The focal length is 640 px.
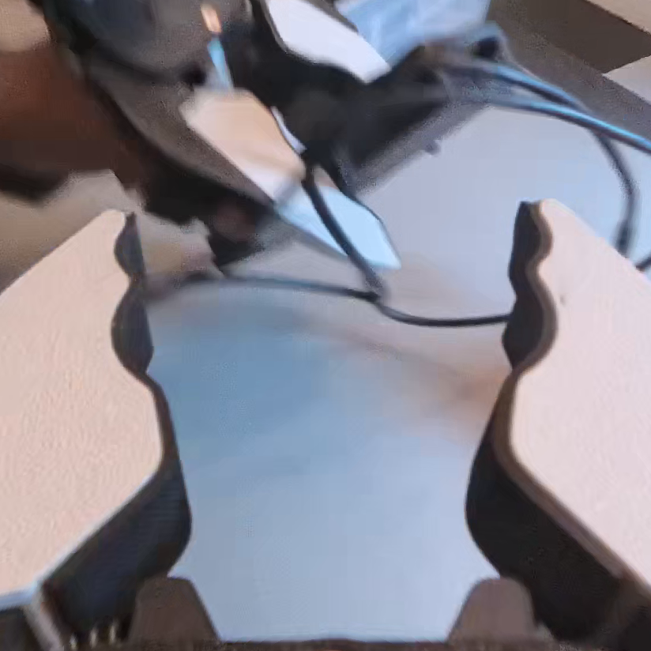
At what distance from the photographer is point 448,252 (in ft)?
1.225

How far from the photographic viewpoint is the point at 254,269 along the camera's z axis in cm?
36.5

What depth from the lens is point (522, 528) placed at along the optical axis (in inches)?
2.87

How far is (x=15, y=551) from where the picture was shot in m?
0.067

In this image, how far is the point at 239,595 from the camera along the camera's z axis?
10.48 inches
